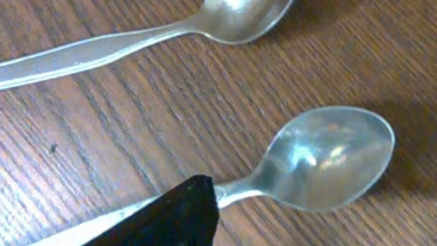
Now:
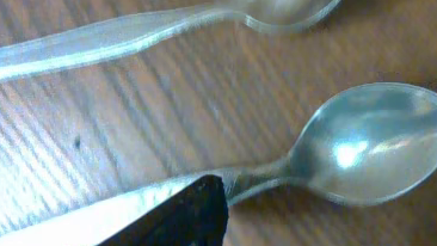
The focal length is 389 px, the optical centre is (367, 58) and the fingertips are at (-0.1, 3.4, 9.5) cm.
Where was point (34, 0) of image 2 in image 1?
[14, 24]
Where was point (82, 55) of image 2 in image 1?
[58, 71]
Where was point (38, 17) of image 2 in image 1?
[18, 38]
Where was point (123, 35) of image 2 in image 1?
[96, 53]
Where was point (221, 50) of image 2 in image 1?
[183, 62]
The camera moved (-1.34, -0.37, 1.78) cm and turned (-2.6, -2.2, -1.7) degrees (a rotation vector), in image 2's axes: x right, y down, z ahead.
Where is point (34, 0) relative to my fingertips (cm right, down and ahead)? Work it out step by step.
Same point in image 1: (14, 24)
Lens distortion: small
With the camera's turn undone = (14, 24) rotated by (2.6, 2.2, 1.7) degrees = (40, -2)
Shift in x = 40 - 34 = 6 px, too small to triangulate
Estimated depth ≈ 11.3 cm
Right of the camera = (x - centre x) × depth / focal length = (34 - 367) × 11.3 / 389 = -9.7 cm
Down from the camera = (y - centre y) × depth / focal length = (0 - 58) × 11.3 / 389 = -1.7 cm
From the fingertips = (right, down, depth) - fingertips = (-9.7, -1.7, 11.3) - (-0.1, 3.4, 9.5) = (-9.6, -5.1, 1.8) cm
Between the fingers? no
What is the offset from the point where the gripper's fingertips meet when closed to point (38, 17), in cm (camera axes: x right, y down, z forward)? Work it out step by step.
Same point in image 1: (18, 38)
Lens distortion: small
With the camera's turn undone = (18, 38) rotated by (2.6, 2.2, 1.7) degrees = (44, 11)
Shift in x = 44 - 38 = 6 px, too small to triangulate
Estimated depth ≈ 11.2 cm
Right of the camera = (x - centre x) × depth / focal length = (38 - 367) × 11.2 / 389 = -9.5 cm
Down from the camera = (y - centre y) × depth / focal length = (17 - 58) × 11.2 / 389 = -1.2 cm
From the fingertips = (right, down, depth) - fingertips = (-9.5, -1.2, 11.2) - (-0.1, 3.4, 9.5) = (-9.4, -4.6, 1.7) cm
Between the fingers? no
